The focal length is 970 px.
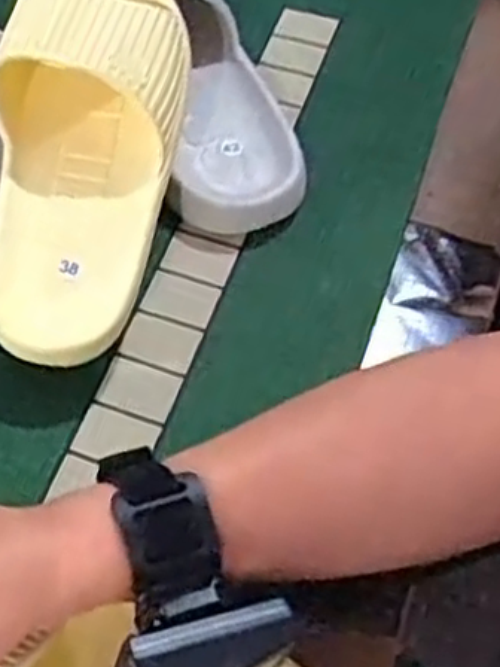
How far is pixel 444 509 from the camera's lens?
404mm

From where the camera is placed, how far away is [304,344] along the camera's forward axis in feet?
1.787

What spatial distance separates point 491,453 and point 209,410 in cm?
15.8

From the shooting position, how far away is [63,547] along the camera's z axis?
363 millimetres

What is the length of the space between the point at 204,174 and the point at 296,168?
54 millimetres

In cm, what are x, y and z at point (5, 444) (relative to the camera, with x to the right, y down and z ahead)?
(-12.4, 5.6, 48.2)

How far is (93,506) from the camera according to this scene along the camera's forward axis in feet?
1.233

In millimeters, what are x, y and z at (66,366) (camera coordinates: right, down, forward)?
(-93, 17, 484)

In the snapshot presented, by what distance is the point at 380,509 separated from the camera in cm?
40.0

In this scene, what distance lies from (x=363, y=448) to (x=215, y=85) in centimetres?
29.9

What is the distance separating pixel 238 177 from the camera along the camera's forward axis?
1.899 feet

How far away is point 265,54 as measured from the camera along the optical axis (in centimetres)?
65.4

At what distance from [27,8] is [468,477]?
337 mm

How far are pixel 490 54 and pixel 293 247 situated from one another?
0.230 metres

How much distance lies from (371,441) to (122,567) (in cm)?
11.0

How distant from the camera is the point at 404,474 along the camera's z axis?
0.397 metres

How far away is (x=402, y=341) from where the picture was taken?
564mm

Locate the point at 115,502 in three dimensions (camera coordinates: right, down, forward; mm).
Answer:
(-53, 65, 375)
